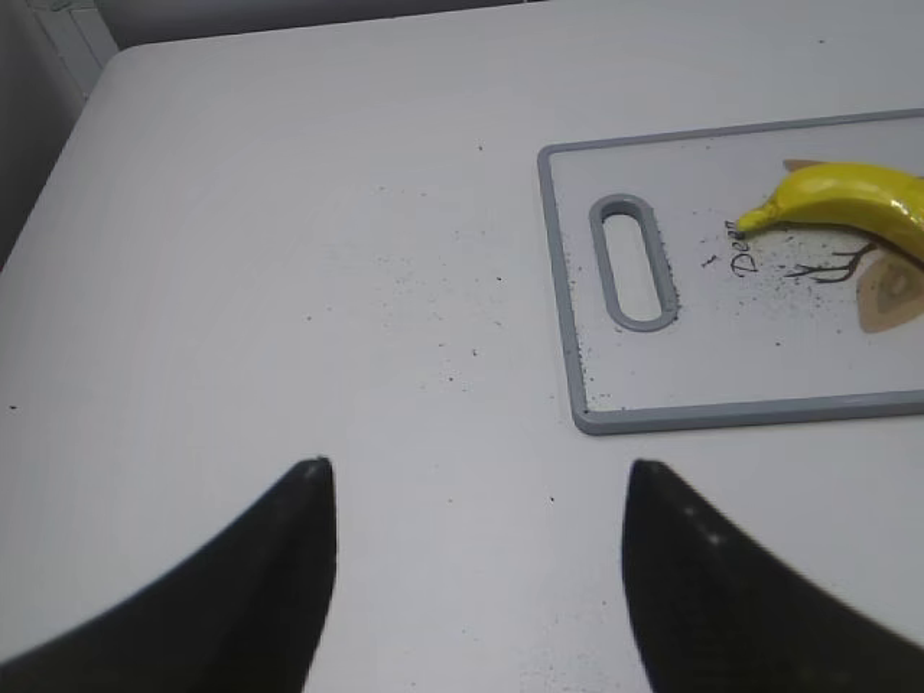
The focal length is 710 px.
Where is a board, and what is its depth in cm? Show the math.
Pixel: (677, 390)
Edges: (555, 289), (867, 265)
Apparent size = √((867 - 555)² + (289 - 265)²) = 313 px
Real size ≈ 17.8 cm
Depth = focal length · real size / apparent size = 710 · 17.8 / 313 = 40.4 cm
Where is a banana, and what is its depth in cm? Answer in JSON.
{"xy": [845, 195], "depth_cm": 41.0}
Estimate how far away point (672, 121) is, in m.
0.511
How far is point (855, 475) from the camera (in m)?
0.339
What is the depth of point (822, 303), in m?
0.397
